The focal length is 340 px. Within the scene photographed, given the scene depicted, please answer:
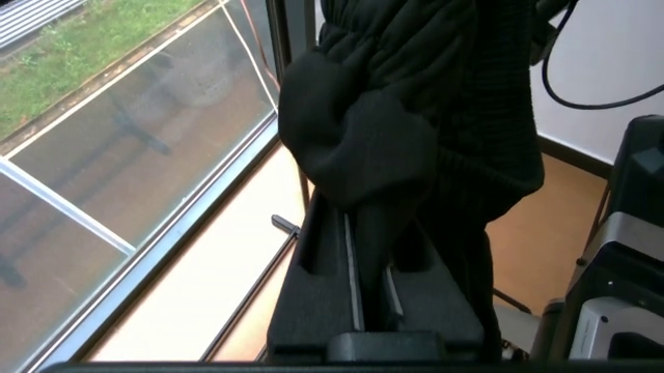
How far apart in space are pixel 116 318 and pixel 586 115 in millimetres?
1997

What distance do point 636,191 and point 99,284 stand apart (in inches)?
59.09

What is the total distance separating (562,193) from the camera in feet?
4.794

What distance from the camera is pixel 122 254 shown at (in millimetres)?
1229

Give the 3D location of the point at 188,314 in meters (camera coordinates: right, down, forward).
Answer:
(-0.525, 0.475, 1.242)

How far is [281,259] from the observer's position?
1344mm

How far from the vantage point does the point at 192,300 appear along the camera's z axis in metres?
1.267

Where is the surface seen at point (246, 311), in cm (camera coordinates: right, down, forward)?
(-30.9, 46.3, 124.4)

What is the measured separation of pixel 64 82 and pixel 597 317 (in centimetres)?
105.5

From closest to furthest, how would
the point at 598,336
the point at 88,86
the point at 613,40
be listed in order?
the point at 598,336
the point at 88,86
the point at 613,40

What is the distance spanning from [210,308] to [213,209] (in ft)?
1.338

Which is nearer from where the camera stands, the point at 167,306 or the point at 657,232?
the point at 657,232

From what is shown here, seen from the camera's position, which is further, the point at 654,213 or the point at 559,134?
the point at 559,134

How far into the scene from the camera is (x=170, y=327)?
1.218 metres

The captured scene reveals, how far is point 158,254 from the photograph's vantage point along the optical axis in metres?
1.309

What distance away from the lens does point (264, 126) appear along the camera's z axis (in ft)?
5.291

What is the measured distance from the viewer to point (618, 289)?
0.426 metres

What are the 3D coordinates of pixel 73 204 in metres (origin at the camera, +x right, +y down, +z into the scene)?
(-0.721, 0.051, 0.936)

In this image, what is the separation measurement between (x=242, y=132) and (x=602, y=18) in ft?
4.524

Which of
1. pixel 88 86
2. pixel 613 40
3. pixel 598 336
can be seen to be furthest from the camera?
pixel 613 40

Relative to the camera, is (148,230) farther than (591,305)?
Yes

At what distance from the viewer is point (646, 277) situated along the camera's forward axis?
16.56 inches

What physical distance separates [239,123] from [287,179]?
32.6 cm
